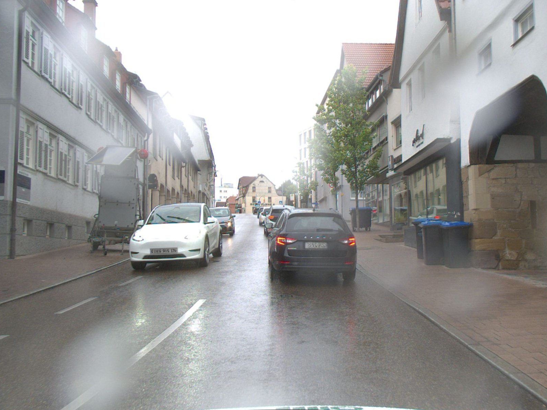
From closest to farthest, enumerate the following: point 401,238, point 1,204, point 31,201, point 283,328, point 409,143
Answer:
point 283,328 → point 1,204 → point 31,201 → point 409,143 → point 401,238

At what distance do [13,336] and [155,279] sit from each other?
624 cm

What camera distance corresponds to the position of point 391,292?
10077 mm

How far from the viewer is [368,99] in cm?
3655

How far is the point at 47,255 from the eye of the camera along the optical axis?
1719cm

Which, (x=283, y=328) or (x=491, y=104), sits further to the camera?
(x=491, y=104)

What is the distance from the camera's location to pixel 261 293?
997 cm

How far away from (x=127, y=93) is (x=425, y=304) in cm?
2737

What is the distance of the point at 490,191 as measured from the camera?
12.9 metres

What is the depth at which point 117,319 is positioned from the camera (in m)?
7.89

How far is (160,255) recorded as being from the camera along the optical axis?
13940 mm

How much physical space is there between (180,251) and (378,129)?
22.3 metres

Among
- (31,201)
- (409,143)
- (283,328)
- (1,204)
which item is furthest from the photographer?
(409,143)

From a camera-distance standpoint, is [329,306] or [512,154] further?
[512,154]

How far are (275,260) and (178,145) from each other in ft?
154

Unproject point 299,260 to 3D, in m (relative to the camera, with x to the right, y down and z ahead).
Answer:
(0.48, 1.00, 10.37)

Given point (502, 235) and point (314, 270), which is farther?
point (502, 235)

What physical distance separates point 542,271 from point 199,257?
26.9ft

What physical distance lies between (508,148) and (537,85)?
344cm

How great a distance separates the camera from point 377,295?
9732 mm

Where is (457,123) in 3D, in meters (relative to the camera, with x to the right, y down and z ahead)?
(4.91, -2.07, 14.55)

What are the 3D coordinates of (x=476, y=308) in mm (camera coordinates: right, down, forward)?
(2956, 1433, 7973)

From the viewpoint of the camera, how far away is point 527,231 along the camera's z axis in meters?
13.1
